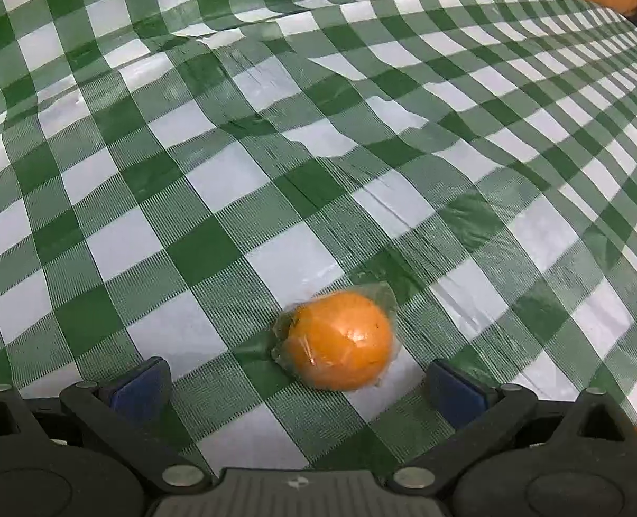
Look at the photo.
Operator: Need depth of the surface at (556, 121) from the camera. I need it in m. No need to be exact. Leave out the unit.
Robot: 0.26
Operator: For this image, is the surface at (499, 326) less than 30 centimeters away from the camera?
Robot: Yes.
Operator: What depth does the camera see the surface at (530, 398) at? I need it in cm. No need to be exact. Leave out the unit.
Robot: 9
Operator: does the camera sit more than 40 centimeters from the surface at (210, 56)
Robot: No.
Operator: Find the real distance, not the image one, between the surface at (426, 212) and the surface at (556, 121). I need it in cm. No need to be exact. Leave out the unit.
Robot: 18
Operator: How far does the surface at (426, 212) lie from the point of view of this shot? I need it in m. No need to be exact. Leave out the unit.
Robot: 0.18
